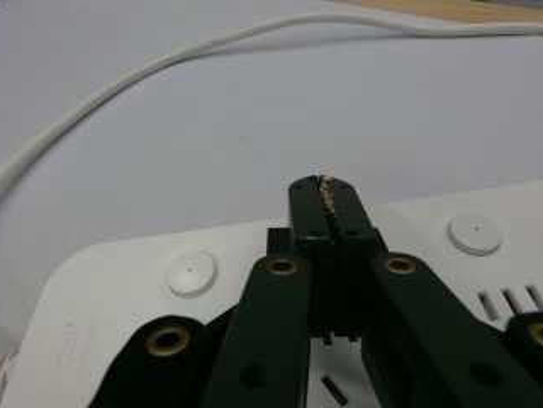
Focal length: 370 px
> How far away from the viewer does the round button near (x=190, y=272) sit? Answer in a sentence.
The distance from the camera to the round button near (x=190, y=272) is 105 mm.
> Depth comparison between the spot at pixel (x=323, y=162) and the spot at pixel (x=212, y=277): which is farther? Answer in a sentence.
Ranking the spot at pixel (x=323, y=162) and the spot at pixel (x=212, y=277) by depth, the farther comes out as the spot at pixel (x=323, y=162).
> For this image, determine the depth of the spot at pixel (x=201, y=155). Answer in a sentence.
The spot at pixel (x=201, y=155) appears at a camera distance of 194 mm.
